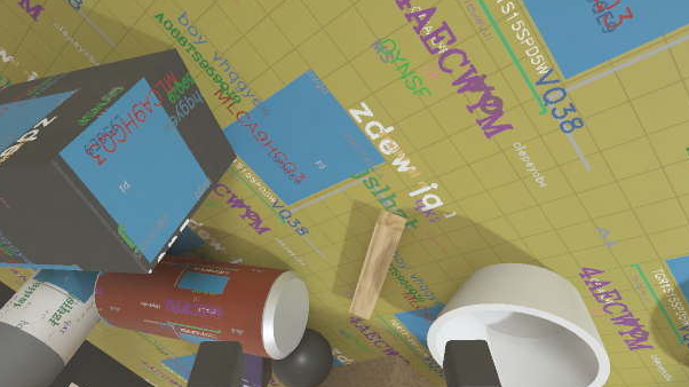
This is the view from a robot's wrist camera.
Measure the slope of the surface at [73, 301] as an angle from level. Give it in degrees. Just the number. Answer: 90
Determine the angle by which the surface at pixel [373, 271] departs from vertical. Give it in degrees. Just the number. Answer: 90
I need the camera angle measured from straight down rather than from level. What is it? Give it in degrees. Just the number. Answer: 47
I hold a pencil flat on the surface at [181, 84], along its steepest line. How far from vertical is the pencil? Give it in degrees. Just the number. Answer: 0
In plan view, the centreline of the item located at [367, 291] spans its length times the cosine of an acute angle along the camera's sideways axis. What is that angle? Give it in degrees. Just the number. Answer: 81
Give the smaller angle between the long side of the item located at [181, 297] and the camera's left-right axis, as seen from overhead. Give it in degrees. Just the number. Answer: 13
